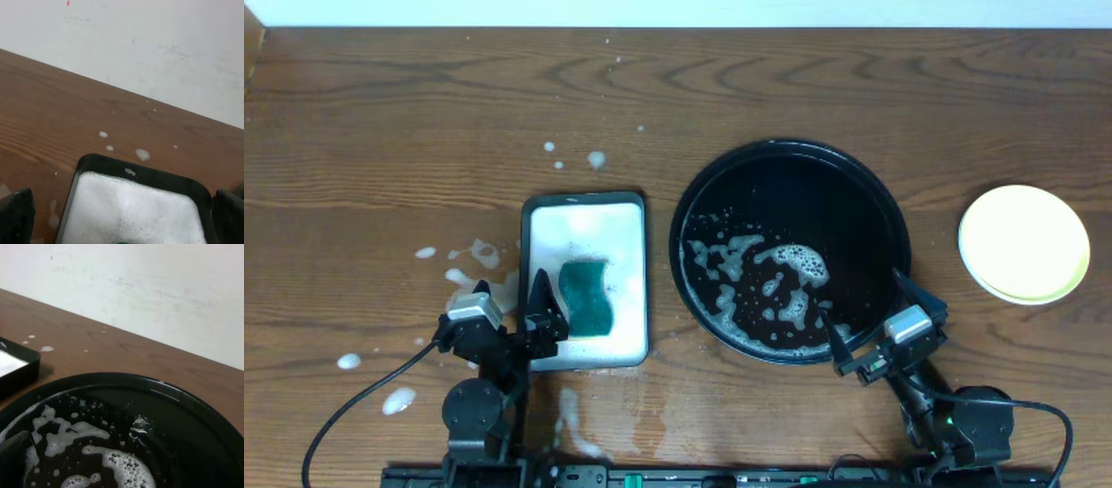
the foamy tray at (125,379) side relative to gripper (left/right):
left
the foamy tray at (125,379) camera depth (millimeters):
428
